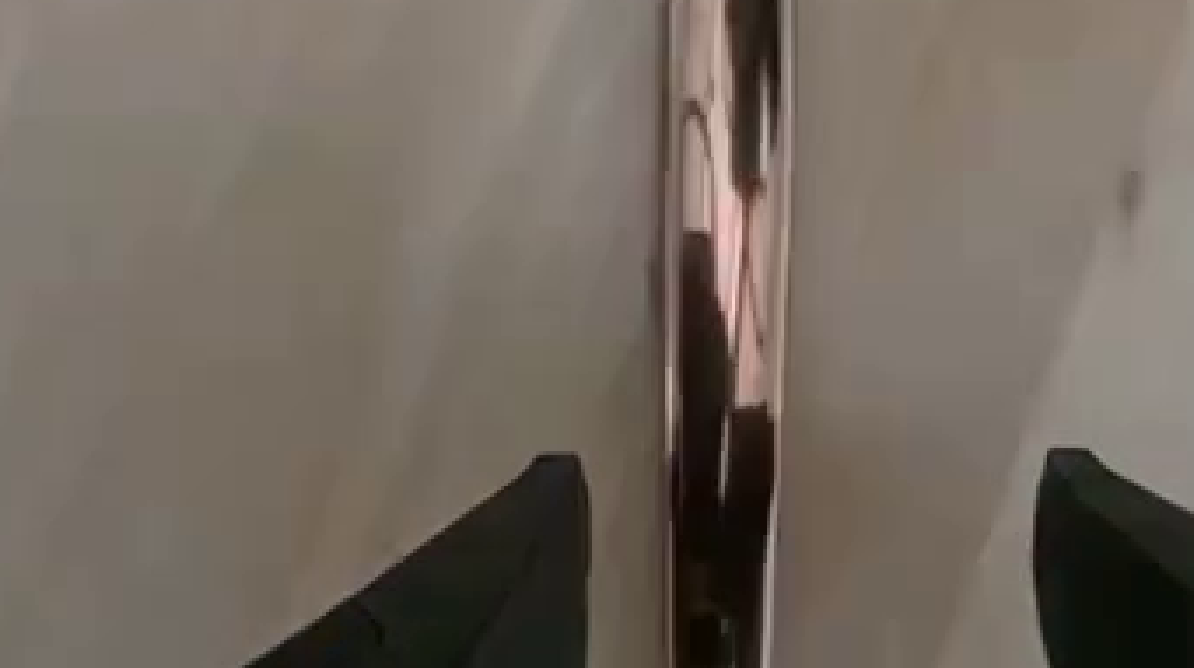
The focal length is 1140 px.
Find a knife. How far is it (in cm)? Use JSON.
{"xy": [723, 368], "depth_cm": 12.8}
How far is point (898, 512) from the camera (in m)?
0.131
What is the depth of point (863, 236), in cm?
13.1
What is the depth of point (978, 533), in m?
0.132
